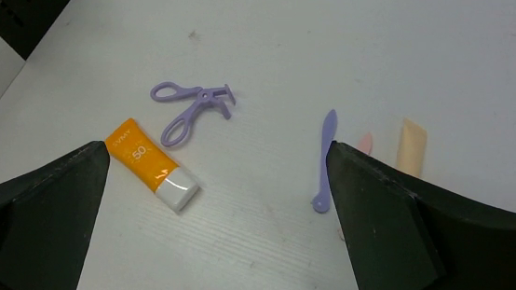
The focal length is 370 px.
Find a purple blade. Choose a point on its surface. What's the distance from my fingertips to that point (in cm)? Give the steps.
Where the fingertips would meet: at (214, 149), depth ≈ 14.9 cm
Purple blade: at (320, 202), depth ≈ 32.8 cm
Ahead = object depth - fingertip depth = 32.8 - 14.9 = 17.9 cm
Right of the fingertips ≈ 9.5 cm
Down from the fingertips ≈ 7.3 cm
Straight-line distance = √(ahead² + right² + down²) = √(17.9² + 9.5² + 7.3²) = 21.5 cm
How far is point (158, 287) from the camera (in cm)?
32.0
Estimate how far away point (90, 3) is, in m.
0.53
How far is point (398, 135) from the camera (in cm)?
34.9
